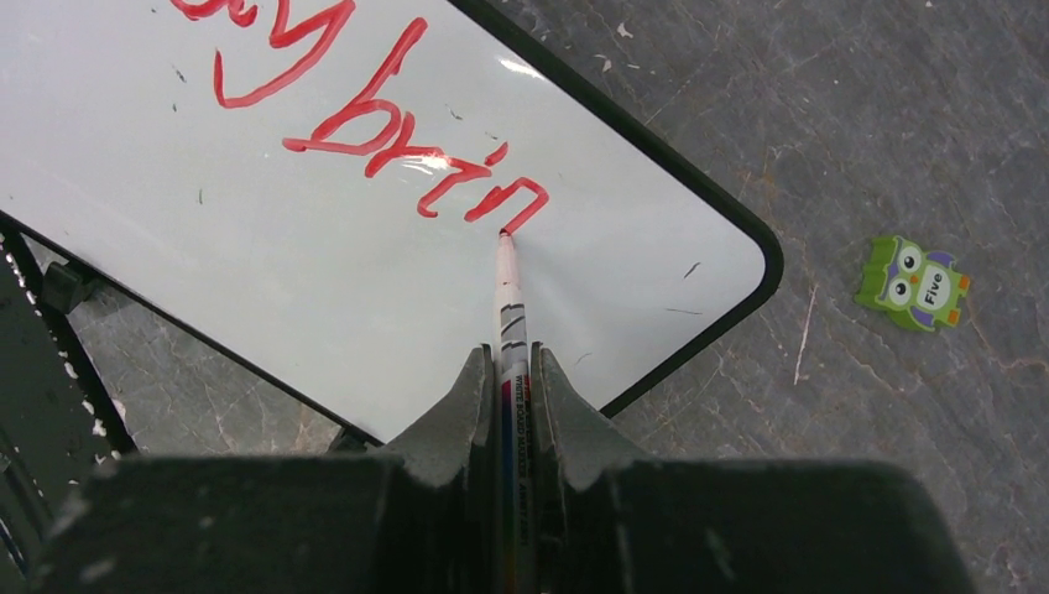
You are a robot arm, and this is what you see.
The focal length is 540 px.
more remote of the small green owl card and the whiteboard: small green owl card
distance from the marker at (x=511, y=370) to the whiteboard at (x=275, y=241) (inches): 5.8
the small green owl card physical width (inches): 2.6
